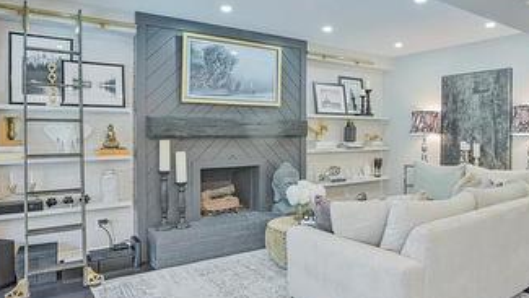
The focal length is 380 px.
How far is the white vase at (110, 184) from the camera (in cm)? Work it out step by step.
Edges: (109, 170), (109, 203)
Actual size ~ 33.5 cm
Size in the image = 203 - 170 = 33 px
Depth = focal length * actual size / size in the image = 380 * 33.5 / 33 = 385.8 cm
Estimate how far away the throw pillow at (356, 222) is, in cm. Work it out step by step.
Edges: (330, 214), (388, 214)
Actual size ~ 35.1 cm
Size in the image = 388 - 330 = 58 px
Depth = focal length * actual size / size in the image = 380 * 35.1 / 58 = 230.0 cm
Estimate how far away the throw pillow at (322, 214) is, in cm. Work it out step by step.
Edges: (320, 196), (324, 231)
Actual size ~ 23.0 cm
Size in the image = sqrt((324 - 320)**2 + (231 - 196)**2) = 35 px
Depth = focal length * actual size / size in the image = 380 * 23.0 / 35 = 249.7 cm
